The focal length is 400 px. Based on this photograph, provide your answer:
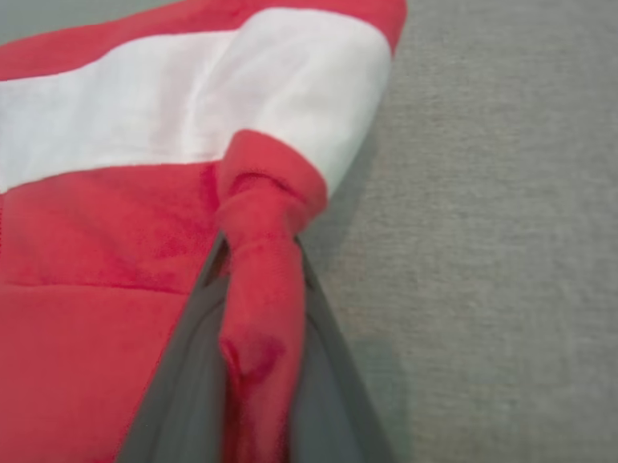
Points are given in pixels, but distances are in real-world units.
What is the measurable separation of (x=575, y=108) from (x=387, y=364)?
0.120 meters

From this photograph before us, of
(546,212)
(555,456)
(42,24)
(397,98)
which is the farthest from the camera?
(42,24)

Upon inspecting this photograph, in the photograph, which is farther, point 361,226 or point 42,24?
point 42,24

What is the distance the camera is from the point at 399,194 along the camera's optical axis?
0.493 ft

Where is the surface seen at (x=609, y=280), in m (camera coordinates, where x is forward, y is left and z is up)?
(0.132, -0.094, -0.015)

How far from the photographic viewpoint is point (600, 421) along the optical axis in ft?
0.394

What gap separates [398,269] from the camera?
0.140 metres

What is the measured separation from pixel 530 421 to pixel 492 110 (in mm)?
109

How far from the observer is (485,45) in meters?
0.173

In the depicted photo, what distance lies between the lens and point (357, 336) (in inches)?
5.28

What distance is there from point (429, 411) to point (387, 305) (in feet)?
0.109

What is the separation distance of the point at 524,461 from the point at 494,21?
172 millimetres

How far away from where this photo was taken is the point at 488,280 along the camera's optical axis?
0.136 meters

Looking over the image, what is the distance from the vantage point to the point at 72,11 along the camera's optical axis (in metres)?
0.240

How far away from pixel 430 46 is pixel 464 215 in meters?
0.083

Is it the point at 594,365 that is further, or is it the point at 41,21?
the point at 41,21

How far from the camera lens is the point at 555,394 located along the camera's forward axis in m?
0.123

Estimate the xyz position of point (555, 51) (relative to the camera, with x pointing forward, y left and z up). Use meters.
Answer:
(0.167, -0.102, 0.075)

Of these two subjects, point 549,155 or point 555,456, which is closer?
point 555,456

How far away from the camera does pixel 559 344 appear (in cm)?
12.7

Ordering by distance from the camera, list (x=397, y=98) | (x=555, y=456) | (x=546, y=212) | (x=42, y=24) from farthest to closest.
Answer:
(x=42, y=24), (x=397, y=98), (x=546, y=212), (x=555, y=456)

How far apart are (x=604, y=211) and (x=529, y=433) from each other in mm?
76

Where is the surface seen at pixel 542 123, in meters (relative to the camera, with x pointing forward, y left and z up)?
(0.154, -0.088, 0.041)
